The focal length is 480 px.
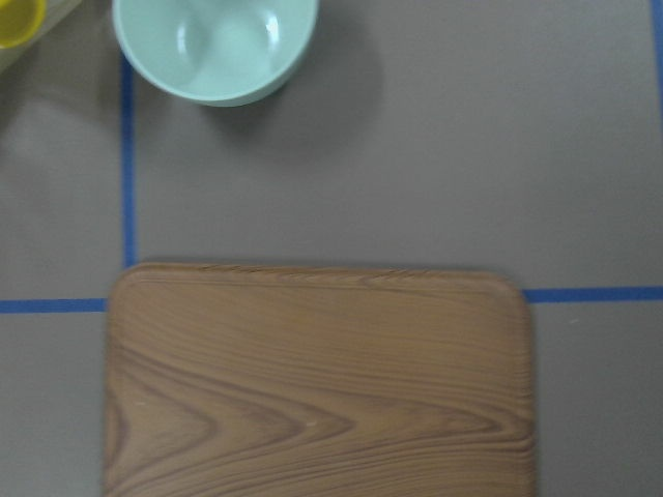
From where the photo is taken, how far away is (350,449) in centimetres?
32.9

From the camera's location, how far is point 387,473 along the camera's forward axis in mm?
326

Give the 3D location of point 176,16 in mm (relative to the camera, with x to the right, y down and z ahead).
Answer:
(-114, -172, 352)

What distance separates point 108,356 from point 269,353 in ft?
0.390

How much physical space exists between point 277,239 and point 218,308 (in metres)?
0.065

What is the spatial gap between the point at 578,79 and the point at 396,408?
27.2cm

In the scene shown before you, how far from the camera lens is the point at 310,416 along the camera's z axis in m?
0.332

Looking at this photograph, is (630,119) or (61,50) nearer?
(630,119)

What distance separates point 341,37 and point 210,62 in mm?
100

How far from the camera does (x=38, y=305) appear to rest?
14.29 inches

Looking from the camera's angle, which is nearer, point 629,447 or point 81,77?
point 629,447

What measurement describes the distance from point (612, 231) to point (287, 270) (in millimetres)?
234

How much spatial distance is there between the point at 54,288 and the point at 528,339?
349 millimetres

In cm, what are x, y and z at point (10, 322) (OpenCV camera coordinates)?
(-24.3, 5.4, 36.3)

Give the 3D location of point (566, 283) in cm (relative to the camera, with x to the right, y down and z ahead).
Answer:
(16.7, 2.3, 34.3)

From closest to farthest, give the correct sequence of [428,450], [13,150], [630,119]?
1. [428,450]
2. [630,119]
3. [13,150]

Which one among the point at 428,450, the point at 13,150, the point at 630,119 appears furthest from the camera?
the point at 13,150

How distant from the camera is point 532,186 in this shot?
0.349m

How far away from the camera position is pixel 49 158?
0.372 m

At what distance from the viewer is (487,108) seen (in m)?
0.355

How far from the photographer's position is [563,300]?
0.342 m

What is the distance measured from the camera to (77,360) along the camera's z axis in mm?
358

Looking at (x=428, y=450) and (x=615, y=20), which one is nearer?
(x=428, y=450)
